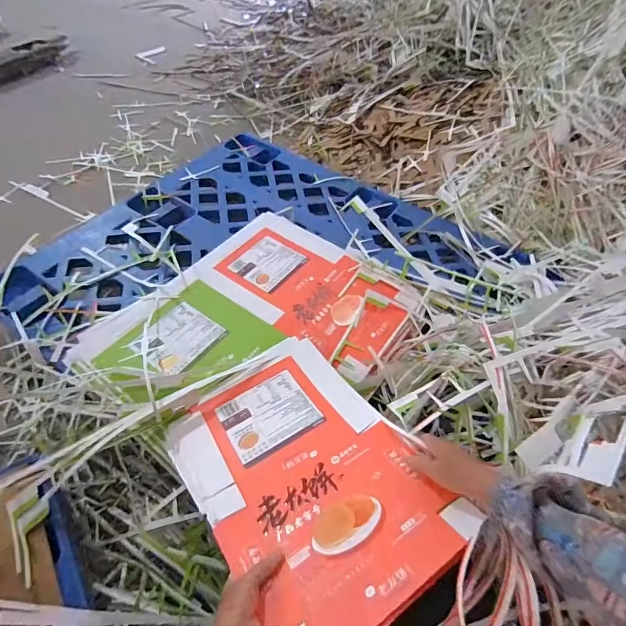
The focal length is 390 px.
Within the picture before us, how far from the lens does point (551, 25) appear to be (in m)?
1.538

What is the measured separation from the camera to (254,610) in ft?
1.478

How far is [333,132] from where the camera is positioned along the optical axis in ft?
5.550

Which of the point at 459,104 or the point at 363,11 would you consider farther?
the point at 363,11

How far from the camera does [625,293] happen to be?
2.987 ft

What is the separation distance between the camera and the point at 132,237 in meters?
1.075

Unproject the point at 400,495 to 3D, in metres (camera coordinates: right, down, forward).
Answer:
(0.122, 0.255, 0.540)

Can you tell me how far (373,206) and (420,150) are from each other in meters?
0.431

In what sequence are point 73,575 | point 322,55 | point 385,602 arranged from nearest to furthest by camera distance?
point 385,602 → point 73,575 → point 322,55

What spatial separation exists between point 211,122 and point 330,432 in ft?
5.240

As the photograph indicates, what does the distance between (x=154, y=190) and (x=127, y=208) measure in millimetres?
112

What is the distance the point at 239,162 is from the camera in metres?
1.349

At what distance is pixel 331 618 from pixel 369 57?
1946 mm

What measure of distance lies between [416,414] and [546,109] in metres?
1.193

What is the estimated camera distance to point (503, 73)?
1472 mm

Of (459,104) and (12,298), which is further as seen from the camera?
(459,104)

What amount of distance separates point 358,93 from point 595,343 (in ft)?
4.861

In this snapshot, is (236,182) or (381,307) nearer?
(381,307)

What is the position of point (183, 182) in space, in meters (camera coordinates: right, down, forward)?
(-0.420, -0.424, 1.255)

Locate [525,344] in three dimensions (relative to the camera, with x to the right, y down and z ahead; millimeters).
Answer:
(479, 72, 875)

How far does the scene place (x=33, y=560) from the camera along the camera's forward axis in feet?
2.040

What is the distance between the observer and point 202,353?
830mm

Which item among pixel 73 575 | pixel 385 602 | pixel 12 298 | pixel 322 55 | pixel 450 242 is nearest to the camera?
pixel 385 602
